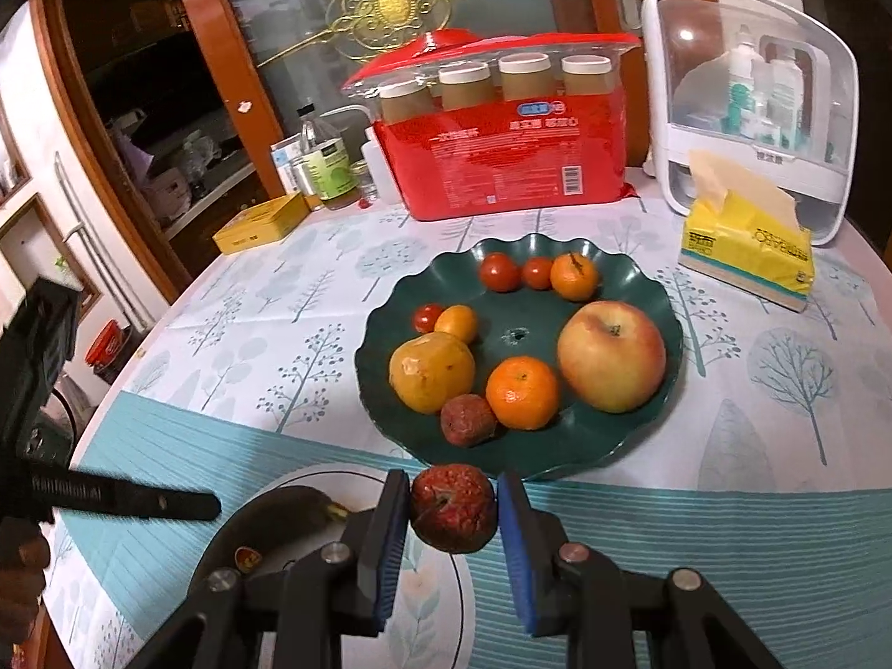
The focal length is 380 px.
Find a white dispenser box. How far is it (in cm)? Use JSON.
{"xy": [712, 116], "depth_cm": 30.7}
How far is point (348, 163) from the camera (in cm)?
55.4
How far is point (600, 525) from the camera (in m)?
0.191
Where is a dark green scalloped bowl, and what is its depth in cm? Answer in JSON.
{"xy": [521, 321], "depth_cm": 29.9}
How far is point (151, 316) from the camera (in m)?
1.210
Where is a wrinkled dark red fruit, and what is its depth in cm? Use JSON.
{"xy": [452, 501], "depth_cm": 11.2}
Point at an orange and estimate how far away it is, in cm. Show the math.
Pixel: (521, 389)
Opposite edges: (485, 393), (559, 393)
Span in the image = 559 - 485 = 74 px
Physical span ≈ 4.4 cm
Depth = focal length × physical span / span in the image = 380 × 4.4 / 74 = 22.6 cm
